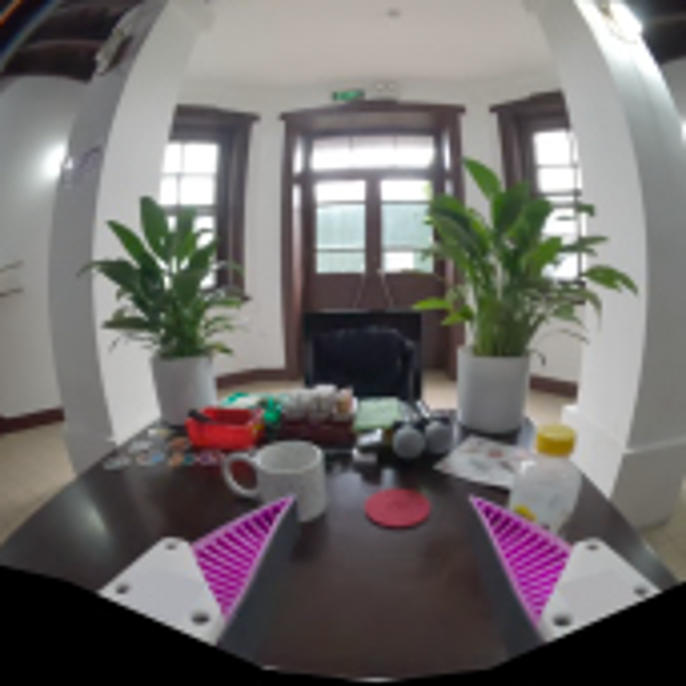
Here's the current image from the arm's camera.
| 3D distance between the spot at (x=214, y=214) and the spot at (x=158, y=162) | 211.6 cm |
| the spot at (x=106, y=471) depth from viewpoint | 51.0 cm |
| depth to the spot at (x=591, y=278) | 60.0 cm |
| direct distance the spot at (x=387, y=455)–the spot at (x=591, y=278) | 56.3 cm |
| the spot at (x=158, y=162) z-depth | 144.4 cm |
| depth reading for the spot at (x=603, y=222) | 103.4 cm |
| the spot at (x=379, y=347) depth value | 110.8 cm |
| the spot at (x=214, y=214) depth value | 346.3 cm |
